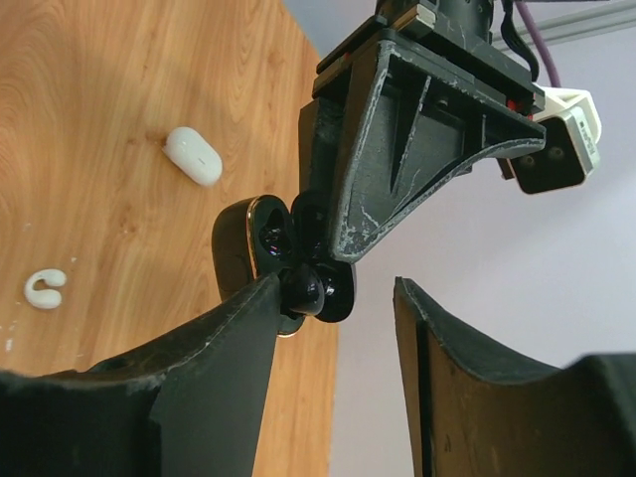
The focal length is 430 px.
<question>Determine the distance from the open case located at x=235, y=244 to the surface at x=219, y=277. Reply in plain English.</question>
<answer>0.7 in</answer>
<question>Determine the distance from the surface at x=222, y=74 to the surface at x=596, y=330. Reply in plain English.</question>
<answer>23.2 in</answer>
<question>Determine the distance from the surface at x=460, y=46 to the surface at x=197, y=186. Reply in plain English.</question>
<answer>13.7 in</answer>
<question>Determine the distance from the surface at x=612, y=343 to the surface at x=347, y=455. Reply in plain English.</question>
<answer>16.5 in</answer>
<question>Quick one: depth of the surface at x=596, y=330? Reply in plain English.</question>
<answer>21.7 in or so.</answer>
